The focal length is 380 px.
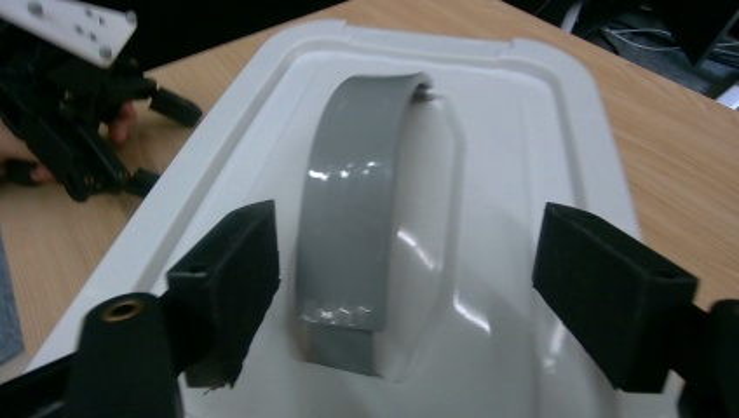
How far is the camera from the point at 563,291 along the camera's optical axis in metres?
0.09

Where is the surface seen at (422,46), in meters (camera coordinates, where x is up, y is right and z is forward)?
(0.088, 0.029, 0.205)

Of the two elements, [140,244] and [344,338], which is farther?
[140,244]

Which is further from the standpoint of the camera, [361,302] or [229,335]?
[361,302]

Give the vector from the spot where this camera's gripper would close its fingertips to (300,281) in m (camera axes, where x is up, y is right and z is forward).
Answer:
(-0.012, -0.026, -0.016)

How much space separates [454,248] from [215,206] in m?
0.09

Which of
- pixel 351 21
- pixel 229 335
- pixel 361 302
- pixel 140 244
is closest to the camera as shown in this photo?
pixel 229 335

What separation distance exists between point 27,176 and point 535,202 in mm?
363

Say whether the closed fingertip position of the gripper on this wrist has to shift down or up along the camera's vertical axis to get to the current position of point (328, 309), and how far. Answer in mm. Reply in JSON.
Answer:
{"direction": "down", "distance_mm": 20}

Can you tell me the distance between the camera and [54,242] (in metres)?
0.28

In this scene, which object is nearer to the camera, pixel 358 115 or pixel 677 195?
pixel 358 115

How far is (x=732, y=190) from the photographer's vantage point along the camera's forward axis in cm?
31.0

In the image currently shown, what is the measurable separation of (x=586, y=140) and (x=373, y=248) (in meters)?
0.11

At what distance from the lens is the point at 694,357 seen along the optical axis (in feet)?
0.20

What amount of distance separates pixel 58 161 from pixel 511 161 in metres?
0.27

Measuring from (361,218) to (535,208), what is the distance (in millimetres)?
80

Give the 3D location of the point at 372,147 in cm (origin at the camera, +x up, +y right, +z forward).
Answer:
(1.7, 0.1, 10.4)

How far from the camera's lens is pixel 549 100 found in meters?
0.18

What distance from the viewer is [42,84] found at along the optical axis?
0.769 feet

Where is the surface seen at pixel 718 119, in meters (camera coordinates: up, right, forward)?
(0.086, 0.338, 0.364)

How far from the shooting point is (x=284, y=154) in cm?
16.2

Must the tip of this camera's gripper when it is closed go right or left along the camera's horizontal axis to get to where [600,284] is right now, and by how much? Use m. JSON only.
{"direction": "right", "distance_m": 0.037}

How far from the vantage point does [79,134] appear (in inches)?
9.80

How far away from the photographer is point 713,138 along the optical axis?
1.143 feet

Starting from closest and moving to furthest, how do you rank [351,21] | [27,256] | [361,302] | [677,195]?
[361,302]
[27,256]
[677,195]
[351,21]

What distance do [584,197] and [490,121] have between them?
0.05 meters

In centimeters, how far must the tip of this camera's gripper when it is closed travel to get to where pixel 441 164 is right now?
5.0
